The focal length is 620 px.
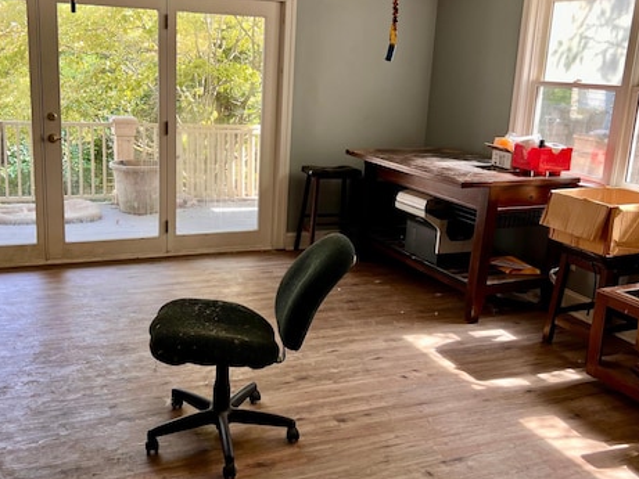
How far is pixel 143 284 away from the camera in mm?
4099

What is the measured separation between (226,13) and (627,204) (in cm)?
297

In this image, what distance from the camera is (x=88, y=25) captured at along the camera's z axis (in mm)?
4112

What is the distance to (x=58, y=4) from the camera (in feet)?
13.1

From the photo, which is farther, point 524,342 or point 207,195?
point 207,195

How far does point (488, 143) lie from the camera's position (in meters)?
4.67

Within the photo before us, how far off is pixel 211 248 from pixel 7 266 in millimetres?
1490

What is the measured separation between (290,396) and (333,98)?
9.31ft

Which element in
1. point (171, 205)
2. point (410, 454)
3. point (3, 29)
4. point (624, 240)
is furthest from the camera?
point (171, 205)

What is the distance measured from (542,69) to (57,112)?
11.0 feet

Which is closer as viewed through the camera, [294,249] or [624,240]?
[624,240]

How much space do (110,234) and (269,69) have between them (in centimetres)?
175

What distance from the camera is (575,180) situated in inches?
151

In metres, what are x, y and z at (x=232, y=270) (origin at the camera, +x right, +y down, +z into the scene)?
(-0.64, 0.23, 4.52)

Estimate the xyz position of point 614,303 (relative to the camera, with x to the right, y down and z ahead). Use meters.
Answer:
(1.36, 0.30, 2.98)

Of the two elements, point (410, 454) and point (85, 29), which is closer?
point (410, 454)

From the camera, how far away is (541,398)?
2976 mm

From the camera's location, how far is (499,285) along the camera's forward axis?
12.7 feet

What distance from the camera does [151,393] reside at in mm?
2760

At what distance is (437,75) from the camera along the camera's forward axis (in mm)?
5193

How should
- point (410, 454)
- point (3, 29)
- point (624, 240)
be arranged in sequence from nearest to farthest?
point (410, 454) → point (624, 240) → point (3, 29)

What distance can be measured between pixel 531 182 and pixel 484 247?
47 cm

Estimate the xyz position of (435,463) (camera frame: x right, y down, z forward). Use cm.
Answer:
(44, 85, 242)
